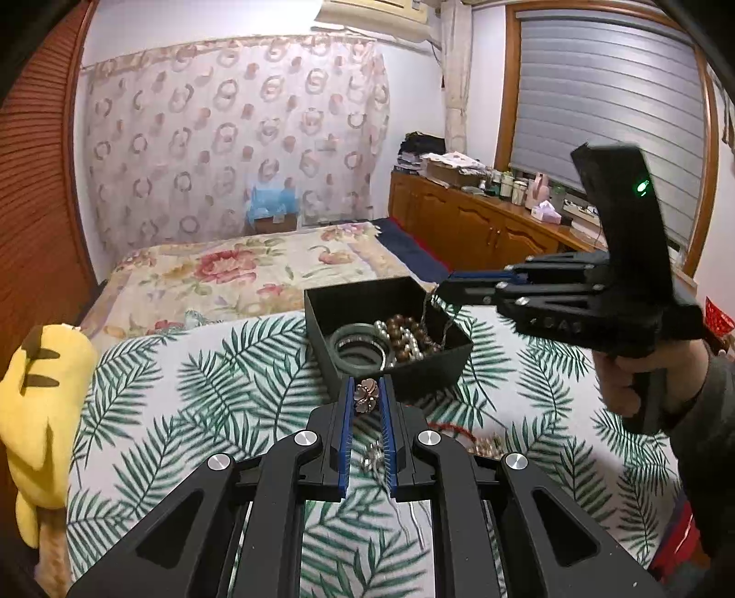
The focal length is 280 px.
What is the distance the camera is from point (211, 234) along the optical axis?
1.777 m

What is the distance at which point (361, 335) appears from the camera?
31.8cm

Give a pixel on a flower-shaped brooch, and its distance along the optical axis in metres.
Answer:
[366,394], 0.122 metres

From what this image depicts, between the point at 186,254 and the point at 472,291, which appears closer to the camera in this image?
the point at 472,291

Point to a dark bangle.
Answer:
[359,357]

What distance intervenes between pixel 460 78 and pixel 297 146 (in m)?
1.363

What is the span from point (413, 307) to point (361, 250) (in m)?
0.963

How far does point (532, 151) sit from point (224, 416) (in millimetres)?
2095

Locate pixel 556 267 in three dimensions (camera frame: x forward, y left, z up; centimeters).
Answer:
(16.4, -13.2, 3.1)

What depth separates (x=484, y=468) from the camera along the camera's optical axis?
6.9 centimetres

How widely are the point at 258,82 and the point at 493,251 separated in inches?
74.23

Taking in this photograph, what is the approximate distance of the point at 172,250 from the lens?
1087mm

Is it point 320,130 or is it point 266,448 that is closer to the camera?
point 266,448

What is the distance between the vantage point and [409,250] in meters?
1.272

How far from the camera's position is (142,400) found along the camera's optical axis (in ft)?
0.688

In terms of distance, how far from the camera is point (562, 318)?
11.2 cm

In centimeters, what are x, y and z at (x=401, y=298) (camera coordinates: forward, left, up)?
(33.5, -4.1, 1.7)

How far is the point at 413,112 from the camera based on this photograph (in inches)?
73.87

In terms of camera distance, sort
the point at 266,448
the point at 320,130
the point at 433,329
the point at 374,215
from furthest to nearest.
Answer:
1. the point at 374,215
2. the point at 320,130
3. the point at 433,329
4. the point at 266,448
